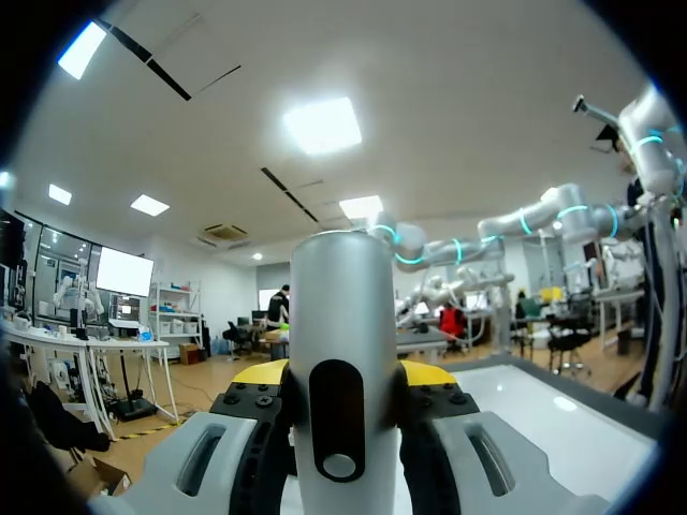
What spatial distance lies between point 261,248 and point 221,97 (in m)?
3.768

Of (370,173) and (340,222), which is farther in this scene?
(340,222)

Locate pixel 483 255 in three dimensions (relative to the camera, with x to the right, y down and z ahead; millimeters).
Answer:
(528, -36, 781)

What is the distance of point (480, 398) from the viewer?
399 millimetres

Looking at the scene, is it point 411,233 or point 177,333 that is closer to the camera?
point 411,233

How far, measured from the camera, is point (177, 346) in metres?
3.389

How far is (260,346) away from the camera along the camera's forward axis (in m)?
4.608

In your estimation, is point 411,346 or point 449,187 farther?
point 449,187

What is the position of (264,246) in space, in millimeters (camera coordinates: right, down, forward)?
(-1835, -409, 4720)

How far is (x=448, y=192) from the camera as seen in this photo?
307.6 centimetres

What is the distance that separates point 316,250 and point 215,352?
5.564 meters

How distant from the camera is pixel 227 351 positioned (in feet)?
14.988

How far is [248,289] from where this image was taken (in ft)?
18.538

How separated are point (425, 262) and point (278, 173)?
2312mm

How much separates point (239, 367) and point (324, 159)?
3718 mm

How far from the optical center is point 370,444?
0.220 feet

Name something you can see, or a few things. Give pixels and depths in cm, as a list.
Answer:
- probe (341, 364): 7.7 cm

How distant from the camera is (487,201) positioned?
3229mm
